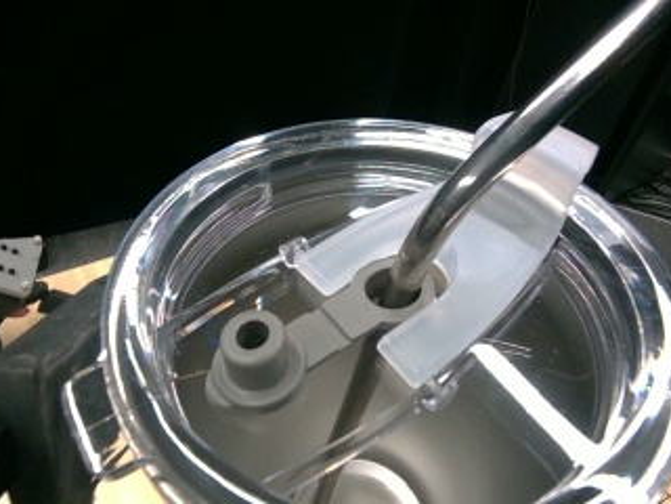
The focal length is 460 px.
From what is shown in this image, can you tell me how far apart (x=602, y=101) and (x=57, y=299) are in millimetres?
1485

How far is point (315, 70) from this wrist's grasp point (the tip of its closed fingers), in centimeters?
144.3

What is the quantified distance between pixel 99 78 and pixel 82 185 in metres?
0.320

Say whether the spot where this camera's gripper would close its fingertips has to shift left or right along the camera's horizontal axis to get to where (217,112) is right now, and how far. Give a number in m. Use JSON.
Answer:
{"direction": "left", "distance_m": 0.362}

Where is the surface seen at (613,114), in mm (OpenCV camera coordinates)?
(813, -402, 1331)

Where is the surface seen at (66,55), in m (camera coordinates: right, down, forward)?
(-0.649, -0.472, 1.082)

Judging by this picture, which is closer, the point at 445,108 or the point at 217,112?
the point at 217,112

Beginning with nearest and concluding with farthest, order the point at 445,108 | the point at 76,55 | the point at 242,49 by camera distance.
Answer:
the point at 76,55, the point at 242,49, the point at 445,108

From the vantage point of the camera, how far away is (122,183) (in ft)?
4.441

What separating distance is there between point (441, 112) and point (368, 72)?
310 millimetres

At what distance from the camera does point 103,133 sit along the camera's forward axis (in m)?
1.232

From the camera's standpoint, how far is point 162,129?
130.6 centimetres

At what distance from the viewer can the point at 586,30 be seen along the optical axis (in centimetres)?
131.1

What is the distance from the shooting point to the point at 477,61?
1.510 meters

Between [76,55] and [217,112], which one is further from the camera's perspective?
[217,112]

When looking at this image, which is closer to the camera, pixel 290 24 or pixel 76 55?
pixel 76 55

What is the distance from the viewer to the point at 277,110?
57.18 inches

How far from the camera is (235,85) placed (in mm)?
1332

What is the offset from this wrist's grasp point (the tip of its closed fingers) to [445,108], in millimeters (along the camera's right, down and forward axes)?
(384, -521, 1511)

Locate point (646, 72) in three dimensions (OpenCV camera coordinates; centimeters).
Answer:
(84.5, -48.7, 123.4)

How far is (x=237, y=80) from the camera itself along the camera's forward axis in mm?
1328

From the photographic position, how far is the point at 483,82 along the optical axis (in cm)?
156.7

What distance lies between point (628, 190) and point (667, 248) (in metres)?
0.257

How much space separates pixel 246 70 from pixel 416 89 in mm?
660

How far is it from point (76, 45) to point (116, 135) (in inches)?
9.65

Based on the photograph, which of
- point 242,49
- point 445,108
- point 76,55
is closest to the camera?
point 76,55
